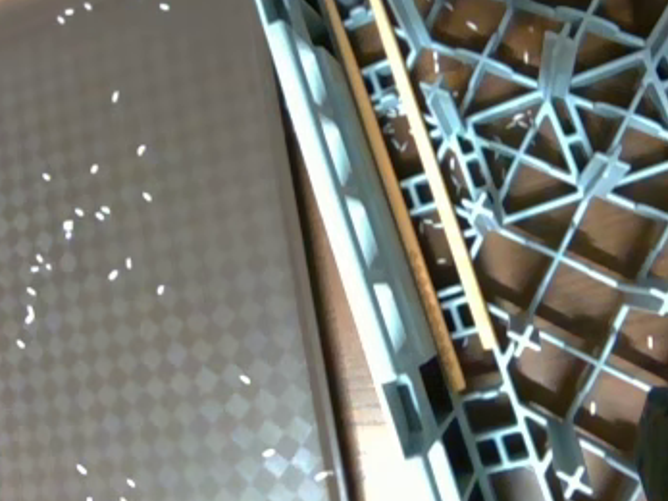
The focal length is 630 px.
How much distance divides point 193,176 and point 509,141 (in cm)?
18.8

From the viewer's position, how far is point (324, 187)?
257 millimetres

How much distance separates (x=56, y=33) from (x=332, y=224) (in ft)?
0.948

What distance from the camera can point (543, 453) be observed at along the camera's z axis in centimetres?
31.2

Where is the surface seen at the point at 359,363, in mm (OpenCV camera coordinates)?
(14, 62, 353)

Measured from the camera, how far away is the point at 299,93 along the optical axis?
0.862 ft

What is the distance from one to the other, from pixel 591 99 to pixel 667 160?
46 mm

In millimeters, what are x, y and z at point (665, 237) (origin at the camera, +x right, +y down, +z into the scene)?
(152, -6, 289)

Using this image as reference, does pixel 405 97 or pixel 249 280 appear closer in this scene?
pixel 405 97

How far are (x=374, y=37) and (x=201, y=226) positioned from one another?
0.152 meters

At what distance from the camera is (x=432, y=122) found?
1.072ft

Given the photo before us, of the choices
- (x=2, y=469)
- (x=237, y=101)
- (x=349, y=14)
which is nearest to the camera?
(x=349, y=14)

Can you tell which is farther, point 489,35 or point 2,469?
point 2,469

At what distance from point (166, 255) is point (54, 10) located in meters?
0.195

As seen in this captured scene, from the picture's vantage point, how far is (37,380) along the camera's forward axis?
1.351ft

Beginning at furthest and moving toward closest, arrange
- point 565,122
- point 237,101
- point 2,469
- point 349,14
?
point 2,469 > point 237,101 > point 349,14 > point 565,122

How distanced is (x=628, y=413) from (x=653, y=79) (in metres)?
0.258

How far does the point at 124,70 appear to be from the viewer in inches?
15.83

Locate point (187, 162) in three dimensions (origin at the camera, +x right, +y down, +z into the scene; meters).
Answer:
(-0.091, -0.055, 0.385)

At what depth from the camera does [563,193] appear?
0.316 metres

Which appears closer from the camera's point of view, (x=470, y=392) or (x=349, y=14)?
(x=470, y=392)

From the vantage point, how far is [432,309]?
1.042ft

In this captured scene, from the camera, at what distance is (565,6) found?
320mm
